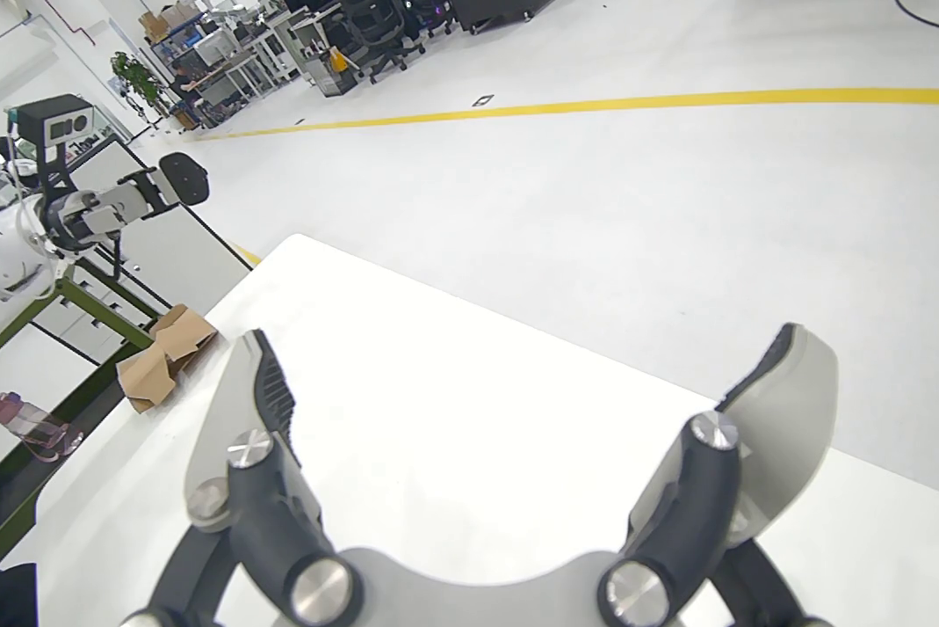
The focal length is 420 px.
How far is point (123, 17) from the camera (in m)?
4.397
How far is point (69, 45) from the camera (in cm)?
460.1
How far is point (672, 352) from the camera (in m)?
0.994
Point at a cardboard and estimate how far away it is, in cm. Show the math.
Pixel: (147, 378)
Opposite edges: (127, 397), (200, 316)
Span in the image = √((200 - 127)² + (397 - 316)²) = 109 px
True span ≈ 14.5 cm
Distance = focal length · true span / span in the image = 420 · 14.5 / 109 = 55.9 cm
